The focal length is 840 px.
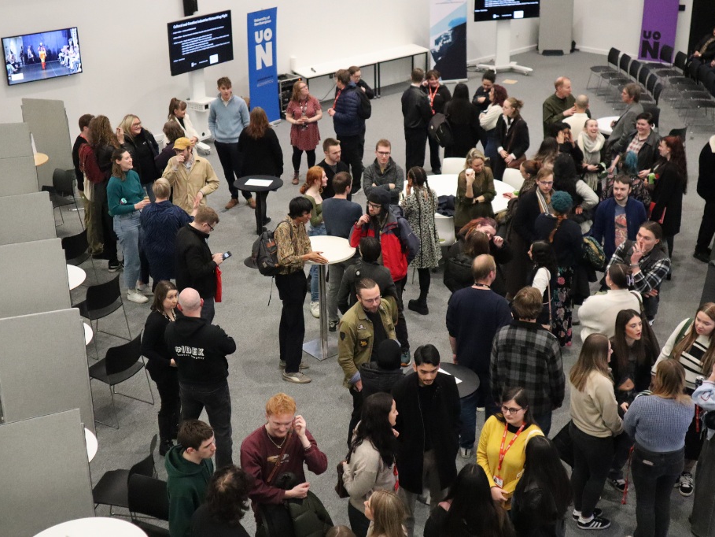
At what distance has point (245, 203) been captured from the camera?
9.88m

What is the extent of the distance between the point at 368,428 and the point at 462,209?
12.1 feet

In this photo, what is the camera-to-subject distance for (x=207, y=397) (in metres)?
5.04

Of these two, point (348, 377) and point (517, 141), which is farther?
point (517, 141)

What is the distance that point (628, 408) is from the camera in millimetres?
4729

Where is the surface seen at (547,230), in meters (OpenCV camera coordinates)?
(1.42, -0.29, 6.28)

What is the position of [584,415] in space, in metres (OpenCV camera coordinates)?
(1.23, 0.79, 4.53)

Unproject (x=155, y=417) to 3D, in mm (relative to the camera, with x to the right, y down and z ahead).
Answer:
(-1454, 1072, 6048)

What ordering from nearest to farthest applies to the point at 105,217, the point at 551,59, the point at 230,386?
1. the point at 230,386
2. the point at 105,217
3. the point at 551,59

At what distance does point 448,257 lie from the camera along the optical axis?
21.7ft

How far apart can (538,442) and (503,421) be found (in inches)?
12.4

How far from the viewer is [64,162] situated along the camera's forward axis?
10254mm

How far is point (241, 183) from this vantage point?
859 cm

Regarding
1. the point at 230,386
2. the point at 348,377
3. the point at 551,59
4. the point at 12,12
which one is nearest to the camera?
the point at 348,377

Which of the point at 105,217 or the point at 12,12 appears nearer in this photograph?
the point at 105,217

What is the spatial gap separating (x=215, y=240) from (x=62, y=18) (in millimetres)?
3814

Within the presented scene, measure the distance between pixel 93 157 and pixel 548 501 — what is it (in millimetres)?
5626

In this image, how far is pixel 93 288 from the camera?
6550 millimetres

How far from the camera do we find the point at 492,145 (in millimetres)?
9128

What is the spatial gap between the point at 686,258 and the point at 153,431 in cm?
530

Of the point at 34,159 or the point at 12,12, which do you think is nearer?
the point at 34,159

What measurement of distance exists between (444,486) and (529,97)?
10045mm

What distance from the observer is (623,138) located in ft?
27.6
